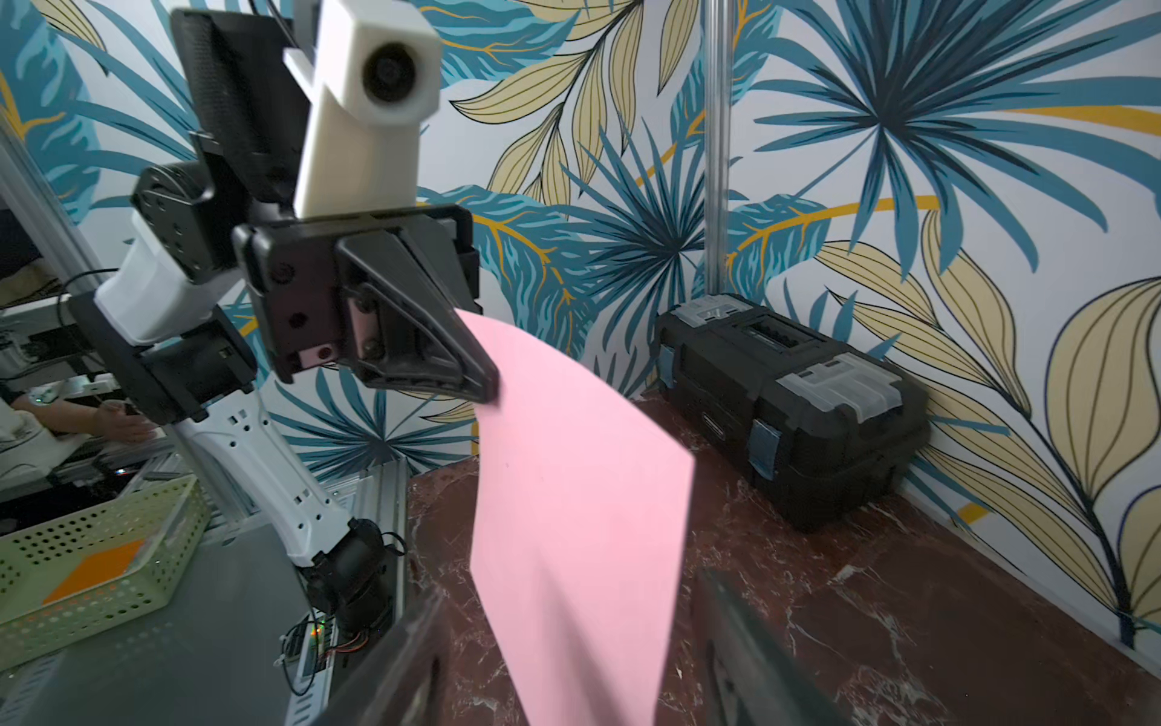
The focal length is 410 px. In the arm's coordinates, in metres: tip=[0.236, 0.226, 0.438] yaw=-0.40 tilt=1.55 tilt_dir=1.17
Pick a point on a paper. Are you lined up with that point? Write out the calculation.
Paper: pixel (550, 596)
Going straight down, the gripper lands at: (582, 646)
Offset right in the picture ≈ -0.011 m
Offset up in the picture ≈ 0.018 m
Picture right, in the arm's axes = (cos(yaw), sin(yaw)) = (cos(-0.40), sin(-0.40)) = (0.921, -0.389)
Picture up, in the arm's axes = (-sin(yaw), cos(yaw)) = (0.389, 0.921)
Move = offset right × picture right + offset up × picture up = -0.011 × (0.921, -0.389) + 0.018 × (0.389, 0.921) = (-0.003, 0.021) m
Target = tip + move = (0.236, 0.226) + (-0.003, 0.021) = (0.233, 0.247) m
Length of the move = √((-0.003)² + 0.021²) = 0.021 m
Lined up (within 0.02 m)? 0.021 ≥ 0.02, so no
